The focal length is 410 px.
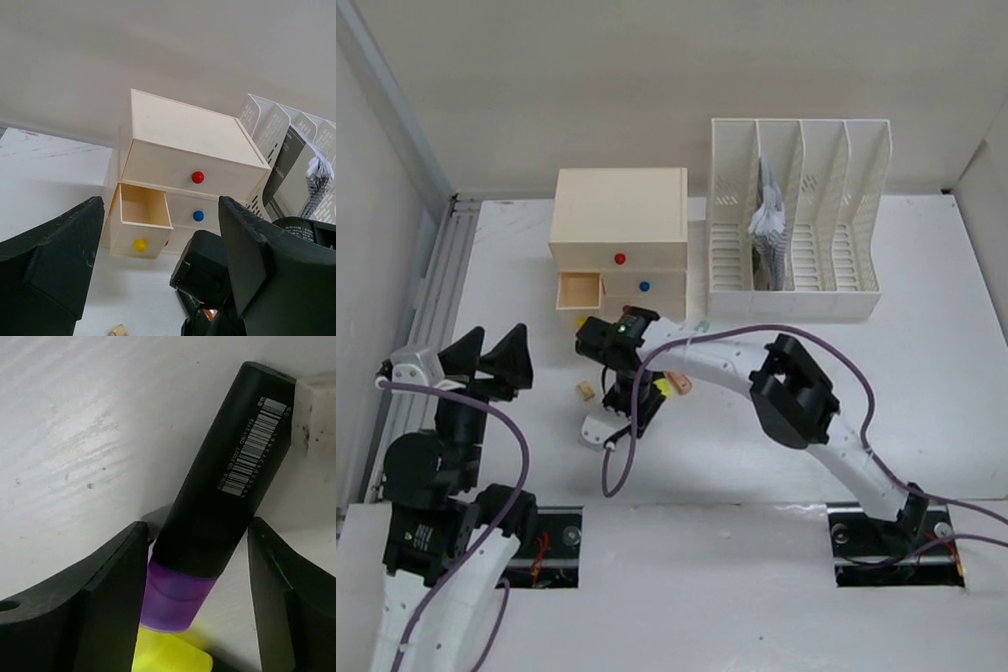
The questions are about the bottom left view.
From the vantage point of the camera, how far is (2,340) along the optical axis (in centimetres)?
11.9

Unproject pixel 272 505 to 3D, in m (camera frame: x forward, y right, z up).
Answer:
(0.141, 0.037, -0.001)

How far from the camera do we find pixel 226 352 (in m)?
0.11

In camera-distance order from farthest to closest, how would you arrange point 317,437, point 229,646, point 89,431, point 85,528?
point 229,646 → point 85,528 → point 89,431 → point 317,437

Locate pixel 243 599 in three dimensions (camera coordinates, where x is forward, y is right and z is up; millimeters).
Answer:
(168, 32, -40)

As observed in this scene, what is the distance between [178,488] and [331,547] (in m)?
0.06

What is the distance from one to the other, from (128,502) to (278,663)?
0.08 metres

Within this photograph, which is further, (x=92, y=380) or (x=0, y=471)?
(x=0, y=471)

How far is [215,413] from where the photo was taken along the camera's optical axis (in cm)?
12.5

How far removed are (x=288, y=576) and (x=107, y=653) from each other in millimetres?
47

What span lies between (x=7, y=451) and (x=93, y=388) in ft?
0.13

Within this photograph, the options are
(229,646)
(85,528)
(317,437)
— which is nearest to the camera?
(317,437)

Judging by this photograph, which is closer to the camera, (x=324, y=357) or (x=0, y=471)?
(x=324, y=357)

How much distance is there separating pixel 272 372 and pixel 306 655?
8.0 cm

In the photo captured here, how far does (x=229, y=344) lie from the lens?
0.370 ft

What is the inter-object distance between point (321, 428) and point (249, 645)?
0.374 ft

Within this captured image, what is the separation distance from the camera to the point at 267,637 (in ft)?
0.34

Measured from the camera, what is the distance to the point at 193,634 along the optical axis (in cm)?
18.2

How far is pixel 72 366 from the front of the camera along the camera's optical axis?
0.12m

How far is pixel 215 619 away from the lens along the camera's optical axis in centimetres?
17.6

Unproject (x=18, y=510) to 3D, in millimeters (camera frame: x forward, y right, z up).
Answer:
(153, -54, -2)

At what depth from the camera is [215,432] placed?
0.396 ft

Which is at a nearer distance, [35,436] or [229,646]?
[35,436]
